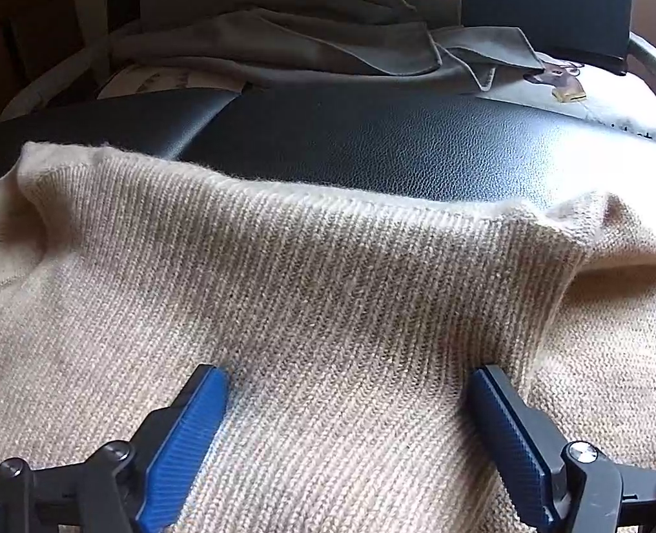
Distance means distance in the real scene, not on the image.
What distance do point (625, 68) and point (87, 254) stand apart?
81.5 cm

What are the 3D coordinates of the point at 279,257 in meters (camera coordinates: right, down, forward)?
(-0.016, -0.003, 0.126)

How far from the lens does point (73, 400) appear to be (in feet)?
0.352

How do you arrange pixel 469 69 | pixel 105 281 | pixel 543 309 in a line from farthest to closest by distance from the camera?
pixel 469 69 → pixel 105 281 → pixel 543 309

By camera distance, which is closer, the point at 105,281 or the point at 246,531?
the point at 246,531

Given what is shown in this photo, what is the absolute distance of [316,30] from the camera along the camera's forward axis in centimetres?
57.1

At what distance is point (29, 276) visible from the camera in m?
0.149

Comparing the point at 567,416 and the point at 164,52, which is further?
the point at 164,52

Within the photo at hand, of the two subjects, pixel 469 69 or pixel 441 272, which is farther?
pixel 469 69

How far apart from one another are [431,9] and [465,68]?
0.249 m

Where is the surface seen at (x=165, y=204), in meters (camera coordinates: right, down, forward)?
(-0.062, -0.023, 0.140)

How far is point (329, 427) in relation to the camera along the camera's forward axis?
10.4 centimetres

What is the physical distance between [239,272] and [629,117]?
1.978 feet

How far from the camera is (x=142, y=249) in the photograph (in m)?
0.140

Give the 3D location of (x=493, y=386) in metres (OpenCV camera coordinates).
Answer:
(0.044, 0.032, 0.096)

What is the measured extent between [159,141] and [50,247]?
134mm

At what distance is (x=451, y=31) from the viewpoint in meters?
0.553

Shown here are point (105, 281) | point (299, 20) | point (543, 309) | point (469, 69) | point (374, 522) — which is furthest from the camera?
point (299, 20)

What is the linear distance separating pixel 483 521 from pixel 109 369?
0.125 metres

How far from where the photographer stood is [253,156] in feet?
0.771

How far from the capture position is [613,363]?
4.31 inches

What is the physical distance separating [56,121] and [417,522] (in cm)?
45.8

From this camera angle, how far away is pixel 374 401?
108 millimetres
